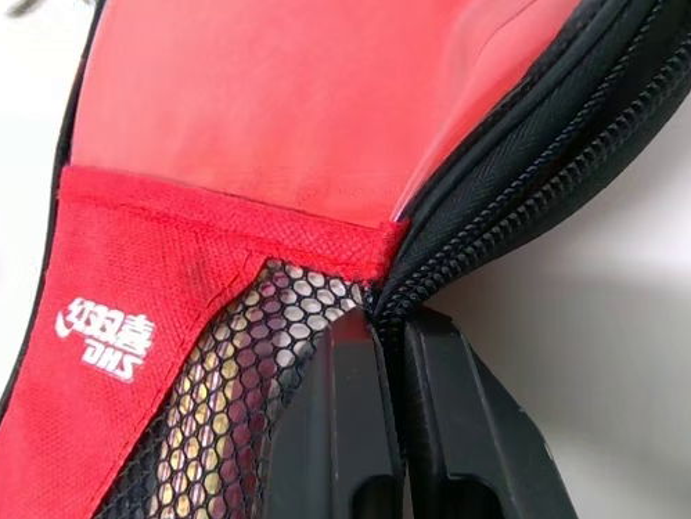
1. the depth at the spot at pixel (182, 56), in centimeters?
14.3 centimeters.
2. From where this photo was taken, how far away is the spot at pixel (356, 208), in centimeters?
10.6 centimeters.
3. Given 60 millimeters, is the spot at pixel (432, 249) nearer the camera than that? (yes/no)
No.
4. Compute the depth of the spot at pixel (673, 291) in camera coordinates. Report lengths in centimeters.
10.0 centimeters.
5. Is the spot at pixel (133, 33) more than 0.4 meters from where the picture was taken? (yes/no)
No.
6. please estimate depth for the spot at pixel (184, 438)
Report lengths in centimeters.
10.7 centimeters.
